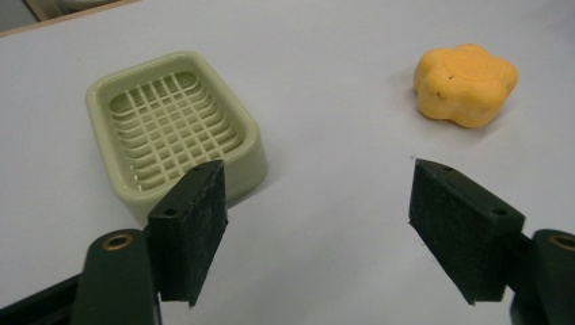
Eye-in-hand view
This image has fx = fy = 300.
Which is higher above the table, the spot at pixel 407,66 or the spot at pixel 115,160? the spot at pixel 115,160
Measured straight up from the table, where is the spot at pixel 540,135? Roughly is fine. 0 inches
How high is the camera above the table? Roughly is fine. 6 inches
